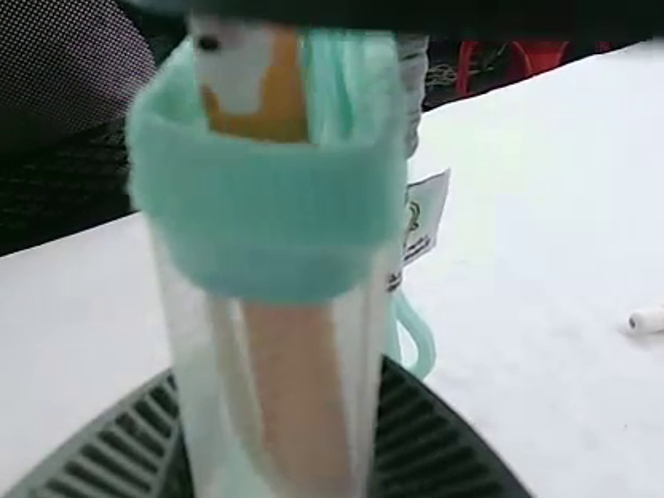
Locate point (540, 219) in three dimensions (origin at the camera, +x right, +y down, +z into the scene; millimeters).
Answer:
(117, -17, 420)

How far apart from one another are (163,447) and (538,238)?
1.101ft

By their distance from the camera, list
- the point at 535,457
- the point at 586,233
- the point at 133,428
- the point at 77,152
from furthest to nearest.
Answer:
the point at 77,152, the point at 586,233, the point at 535,457, the point at 133,428

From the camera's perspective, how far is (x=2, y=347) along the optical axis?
371mm

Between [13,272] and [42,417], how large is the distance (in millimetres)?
136

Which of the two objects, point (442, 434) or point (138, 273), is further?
point (138, 273)

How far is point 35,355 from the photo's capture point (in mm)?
363

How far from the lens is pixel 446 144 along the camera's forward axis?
509mm

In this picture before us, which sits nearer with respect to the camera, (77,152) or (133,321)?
(133,321)

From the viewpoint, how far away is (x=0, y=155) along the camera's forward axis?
647 mm

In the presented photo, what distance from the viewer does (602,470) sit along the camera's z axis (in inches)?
11.05

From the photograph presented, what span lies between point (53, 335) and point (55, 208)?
31.0 centimetres

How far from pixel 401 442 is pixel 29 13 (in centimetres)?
59.2

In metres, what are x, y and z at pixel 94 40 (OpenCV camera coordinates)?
(-0.212, -0.186, 0.625)

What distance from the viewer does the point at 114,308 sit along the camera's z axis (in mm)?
388

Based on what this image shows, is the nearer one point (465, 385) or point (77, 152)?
point (465, 385)

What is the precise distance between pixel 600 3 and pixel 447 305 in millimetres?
316

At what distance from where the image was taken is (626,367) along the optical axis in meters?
0.322

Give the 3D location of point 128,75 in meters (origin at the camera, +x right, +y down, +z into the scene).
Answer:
(-0.191, -0.163, 0.661)

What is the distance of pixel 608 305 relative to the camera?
35.6cm

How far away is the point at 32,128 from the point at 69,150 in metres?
0.038

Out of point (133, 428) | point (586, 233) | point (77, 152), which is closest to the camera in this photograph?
point (133, 428)

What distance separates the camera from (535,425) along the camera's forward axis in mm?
300
